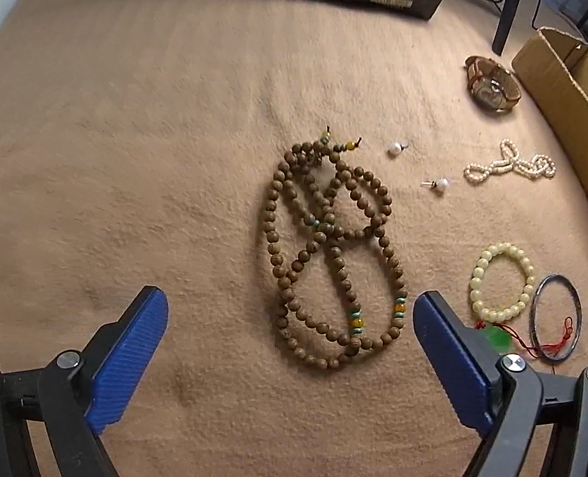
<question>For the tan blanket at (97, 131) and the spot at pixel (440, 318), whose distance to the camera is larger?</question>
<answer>tan blanket at (97, 131)</answer>
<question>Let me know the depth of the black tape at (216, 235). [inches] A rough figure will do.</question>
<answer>black tape not visible</answer>
